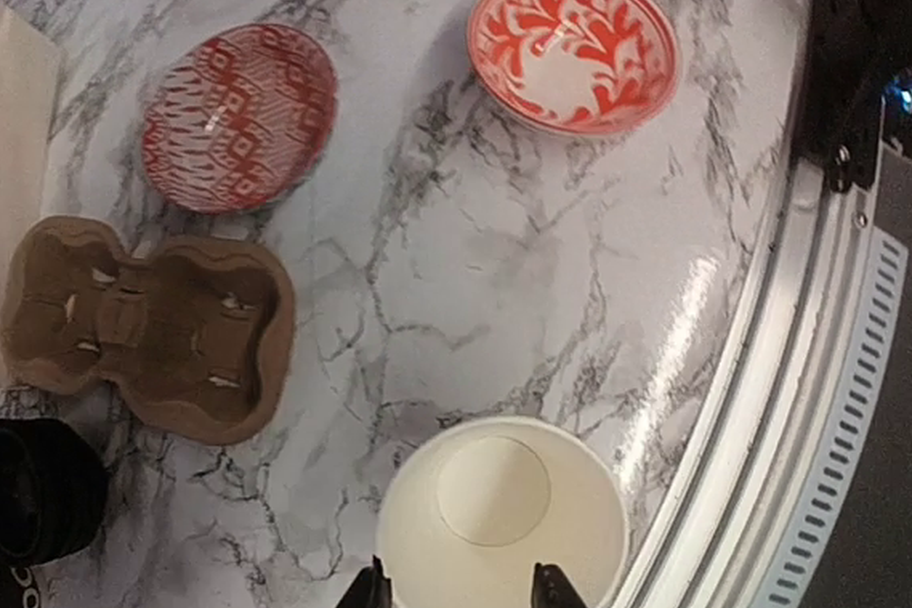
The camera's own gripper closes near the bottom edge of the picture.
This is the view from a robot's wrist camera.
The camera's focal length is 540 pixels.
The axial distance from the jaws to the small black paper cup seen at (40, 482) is 4.0 in.
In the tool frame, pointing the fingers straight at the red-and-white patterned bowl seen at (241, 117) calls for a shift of 5.3 in to the left and 2.7 in up.
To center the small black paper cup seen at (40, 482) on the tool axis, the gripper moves 8.9 in to the left and 3.6 in down.
